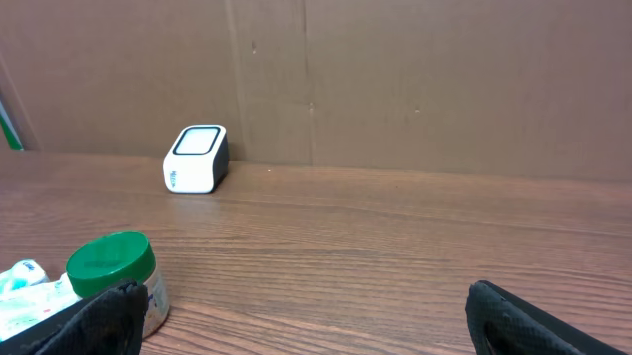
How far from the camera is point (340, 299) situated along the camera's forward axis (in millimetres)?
335

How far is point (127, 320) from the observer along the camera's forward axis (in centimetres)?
8.6

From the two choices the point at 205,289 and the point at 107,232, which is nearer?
the point at 205,289

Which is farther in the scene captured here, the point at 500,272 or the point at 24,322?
the point at 500,272

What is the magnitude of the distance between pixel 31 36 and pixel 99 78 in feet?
0.605

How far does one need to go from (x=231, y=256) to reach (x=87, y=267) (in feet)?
0.536

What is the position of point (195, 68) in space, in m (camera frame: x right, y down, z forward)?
(-0.239, -0.216, 0.638)

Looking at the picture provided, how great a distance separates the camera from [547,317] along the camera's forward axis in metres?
0.069

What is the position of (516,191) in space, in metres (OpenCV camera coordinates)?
(0.325, 0.023, 0.526)

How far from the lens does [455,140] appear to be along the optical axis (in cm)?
57.5

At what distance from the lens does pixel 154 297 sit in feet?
0.971

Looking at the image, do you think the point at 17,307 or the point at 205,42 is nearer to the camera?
the point at 17,307

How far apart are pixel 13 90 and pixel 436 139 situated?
1026 millimetres

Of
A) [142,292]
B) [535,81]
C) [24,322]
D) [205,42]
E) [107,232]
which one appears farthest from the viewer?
[205,42]

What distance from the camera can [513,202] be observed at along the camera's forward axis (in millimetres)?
497

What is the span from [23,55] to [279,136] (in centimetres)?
65.5

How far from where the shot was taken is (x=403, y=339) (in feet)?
0.952

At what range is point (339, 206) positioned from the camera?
0.508 meters

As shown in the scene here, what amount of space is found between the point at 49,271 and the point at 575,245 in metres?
0.647

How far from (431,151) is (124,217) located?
1.741 feet

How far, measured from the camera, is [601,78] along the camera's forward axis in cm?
48.5

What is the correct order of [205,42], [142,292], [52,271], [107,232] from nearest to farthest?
[142,292], [52,271], [107,232], [205,42]

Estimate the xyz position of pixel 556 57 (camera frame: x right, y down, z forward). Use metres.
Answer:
(0.363, -0.181, 0.487)
